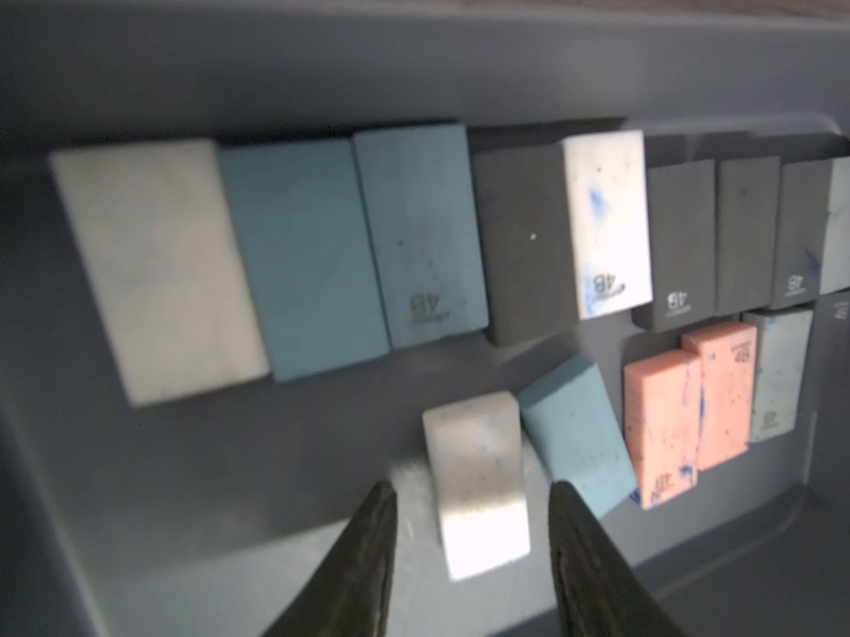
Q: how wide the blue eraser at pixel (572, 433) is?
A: 2.6 cm
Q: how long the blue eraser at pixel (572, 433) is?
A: 4.5 cm
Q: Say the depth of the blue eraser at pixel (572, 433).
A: 10.1 cm
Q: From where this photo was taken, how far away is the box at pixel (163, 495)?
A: 8.4 cm
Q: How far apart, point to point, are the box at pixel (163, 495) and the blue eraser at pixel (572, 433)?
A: 10.2 cm
